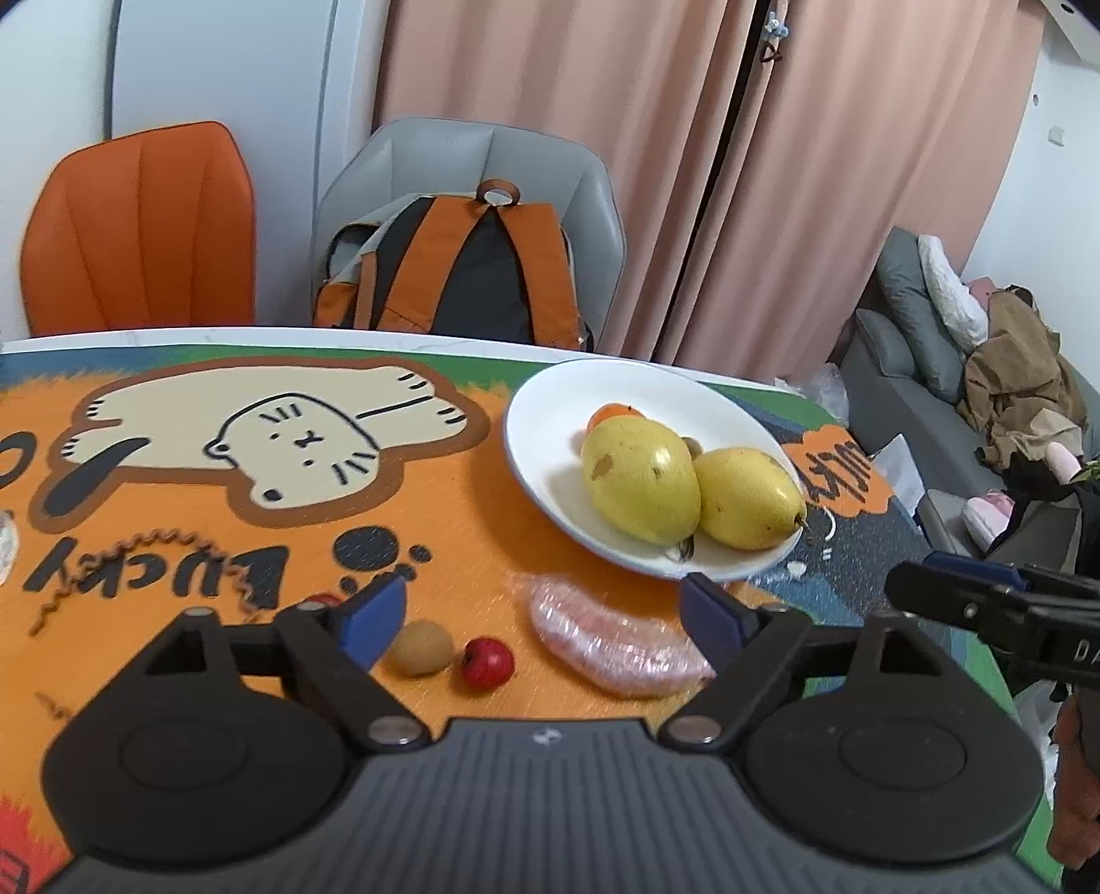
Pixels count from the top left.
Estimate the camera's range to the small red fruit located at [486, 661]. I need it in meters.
Looks like 0.211 meters.
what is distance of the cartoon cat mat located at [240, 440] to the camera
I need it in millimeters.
The depth is 302 millimeters.
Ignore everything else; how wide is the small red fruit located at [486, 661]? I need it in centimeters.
Around 2.4 centimeters, I'd say.
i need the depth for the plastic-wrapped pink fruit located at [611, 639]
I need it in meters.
It's about 0.231 meters away.
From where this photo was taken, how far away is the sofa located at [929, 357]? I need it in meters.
Somewhere near 1.531 meters.
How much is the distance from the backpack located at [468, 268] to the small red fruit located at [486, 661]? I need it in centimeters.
My estimate is 55.0 centimeters.
